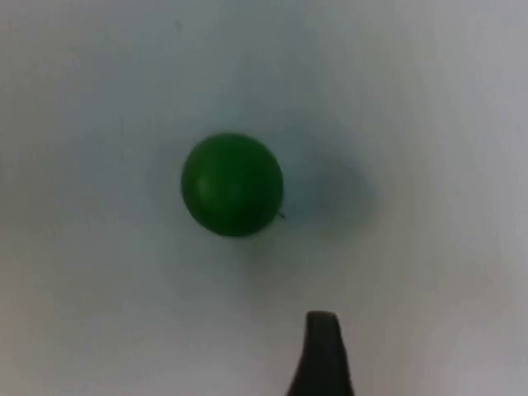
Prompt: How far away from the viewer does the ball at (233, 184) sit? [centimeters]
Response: It's 20.2 centimeters away.

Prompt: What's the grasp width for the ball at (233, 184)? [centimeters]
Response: 4.4 centimeters

